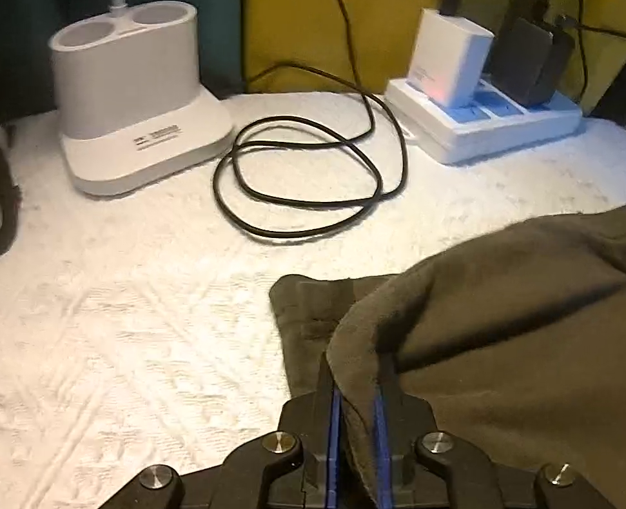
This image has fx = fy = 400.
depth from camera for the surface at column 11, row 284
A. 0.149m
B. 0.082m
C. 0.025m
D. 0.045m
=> A. 0.149m
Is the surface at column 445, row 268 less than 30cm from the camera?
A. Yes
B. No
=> A. Yes
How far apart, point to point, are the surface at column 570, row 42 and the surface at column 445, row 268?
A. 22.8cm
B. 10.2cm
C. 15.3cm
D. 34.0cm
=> A. 22.8cm
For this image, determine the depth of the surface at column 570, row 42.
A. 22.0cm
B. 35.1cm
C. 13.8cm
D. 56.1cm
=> A. 22.0cm
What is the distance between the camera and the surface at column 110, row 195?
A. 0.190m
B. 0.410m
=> A. 0.190m
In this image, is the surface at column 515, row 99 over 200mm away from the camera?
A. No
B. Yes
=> B. Yes
